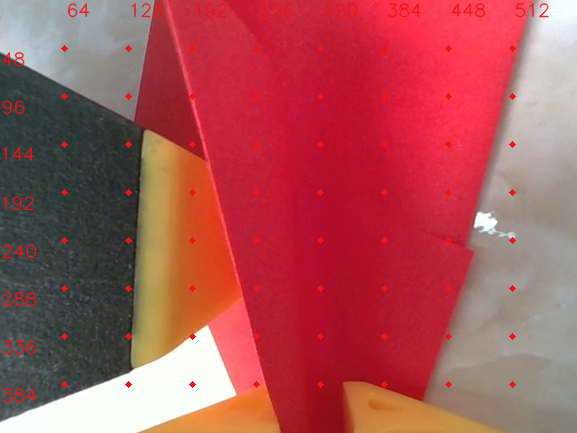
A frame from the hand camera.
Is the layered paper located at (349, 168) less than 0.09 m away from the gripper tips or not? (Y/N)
Y
